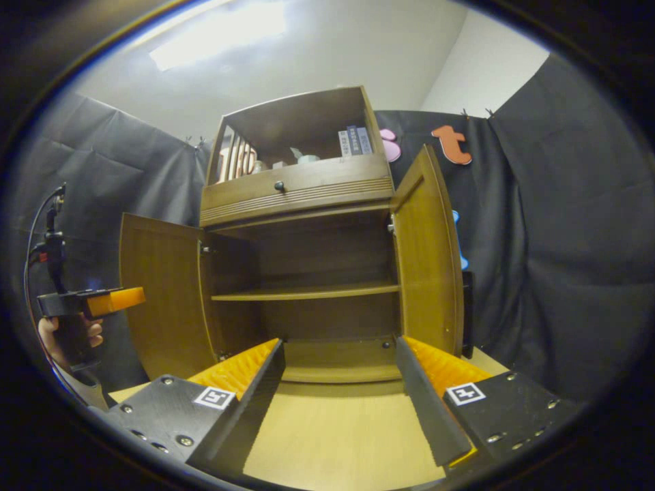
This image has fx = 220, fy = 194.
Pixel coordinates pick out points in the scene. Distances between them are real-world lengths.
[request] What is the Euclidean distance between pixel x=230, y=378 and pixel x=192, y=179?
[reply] 1197 millimeters
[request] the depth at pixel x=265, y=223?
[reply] 554 millimeters
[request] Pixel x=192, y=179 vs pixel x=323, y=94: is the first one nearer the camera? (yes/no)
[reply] no
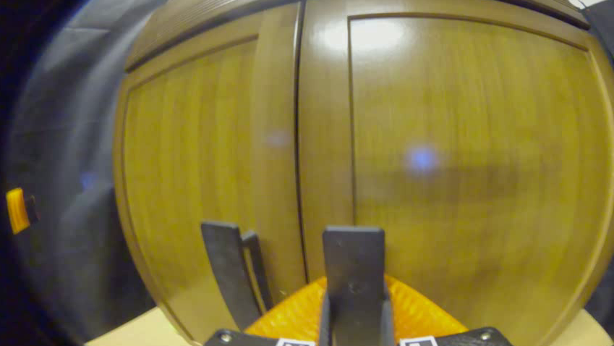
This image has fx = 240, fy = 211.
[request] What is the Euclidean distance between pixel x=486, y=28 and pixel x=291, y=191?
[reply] 208 millimeters
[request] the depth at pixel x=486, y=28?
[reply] 105 millimeters
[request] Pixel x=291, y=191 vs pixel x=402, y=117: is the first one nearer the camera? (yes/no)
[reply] no
